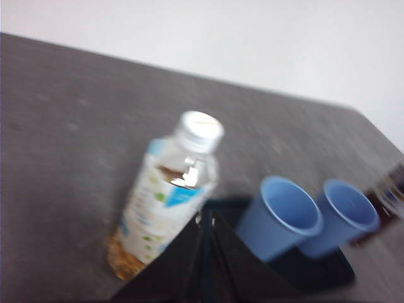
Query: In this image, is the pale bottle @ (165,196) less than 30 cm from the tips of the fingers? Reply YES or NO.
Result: YES
